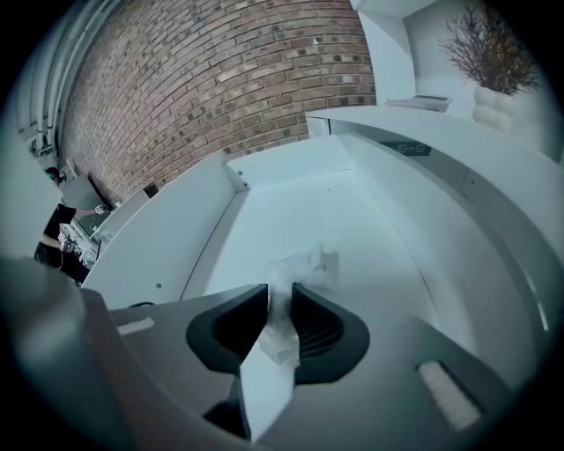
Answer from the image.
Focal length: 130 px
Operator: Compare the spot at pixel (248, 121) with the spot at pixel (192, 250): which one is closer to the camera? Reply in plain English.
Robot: The spot at pixel (192, 250).
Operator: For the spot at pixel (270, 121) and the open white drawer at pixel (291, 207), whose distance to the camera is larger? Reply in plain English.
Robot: The spot at pixel (270, 121) lies farther out.
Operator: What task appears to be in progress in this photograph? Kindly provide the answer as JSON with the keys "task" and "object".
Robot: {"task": "placing an item into or removing it from an open white drawer-like compartment", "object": "a crumpled, whitish, translucent item"}
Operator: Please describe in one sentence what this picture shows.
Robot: A wide-angle view from a gripper shows its dark fingers around a crumpled, whitish, translucent item above an open white compartment resembling a drawer, with a brick wall behind and a vase of dried branches at the upper right.
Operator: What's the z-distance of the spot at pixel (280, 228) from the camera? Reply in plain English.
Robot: Estimated at 7.8 in.
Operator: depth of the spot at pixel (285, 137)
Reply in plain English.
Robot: Somewhere near 27.9 in.
